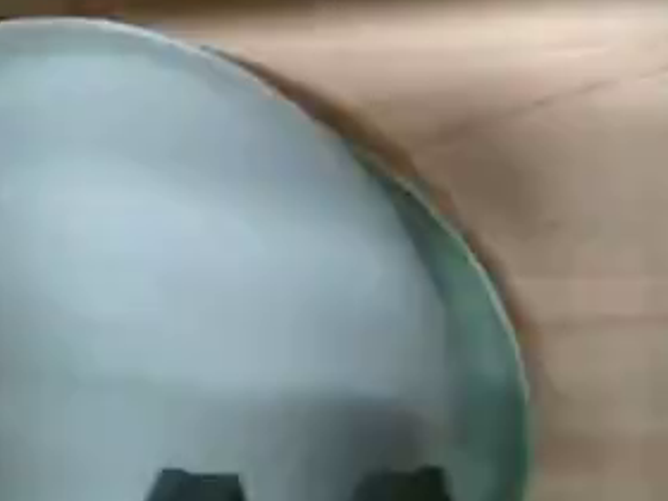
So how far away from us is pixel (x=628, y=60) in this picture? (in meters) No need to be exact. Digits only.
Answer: 0.21
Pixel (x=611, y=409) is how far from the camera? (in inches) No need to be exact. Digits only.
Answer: 10
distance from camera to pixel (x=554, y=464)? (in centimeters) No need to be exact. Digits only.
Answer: 25
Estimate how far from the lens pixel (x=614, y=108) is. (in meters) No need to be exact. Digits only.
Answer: 0.22
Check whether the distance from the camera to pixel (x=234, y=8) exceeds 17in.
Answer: No.
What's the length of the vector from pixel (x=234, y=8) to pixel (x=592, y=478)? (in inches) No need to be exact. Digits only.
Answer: 6
